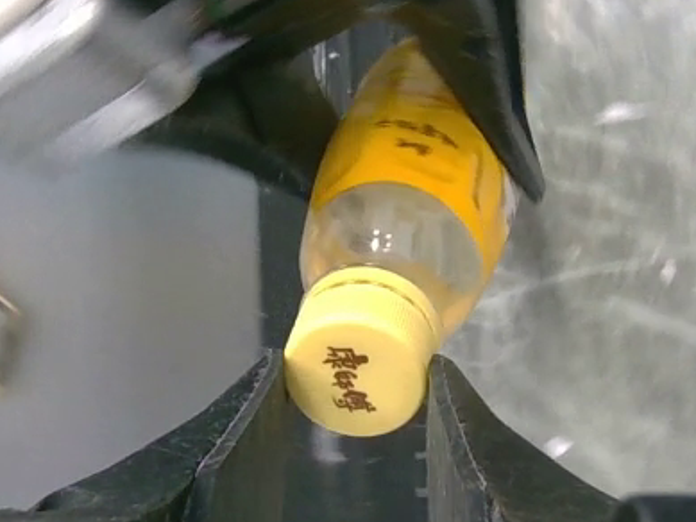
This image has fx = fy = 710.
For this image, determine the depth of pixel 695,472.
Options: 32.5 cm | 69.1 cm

32.5 cm

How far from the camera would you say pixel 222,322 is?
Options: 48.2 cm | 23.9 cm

48.2 cm

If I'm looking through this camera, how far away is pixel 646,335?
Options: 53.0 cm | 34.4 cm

34.4 cm

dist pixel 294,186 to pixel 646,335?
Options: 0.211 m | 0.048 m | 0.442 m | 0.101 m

0.211 m

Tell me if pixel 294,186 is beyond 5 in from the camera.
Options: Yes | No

Yes

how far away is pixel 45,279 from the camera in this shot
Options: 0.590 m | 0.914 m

0.590 m

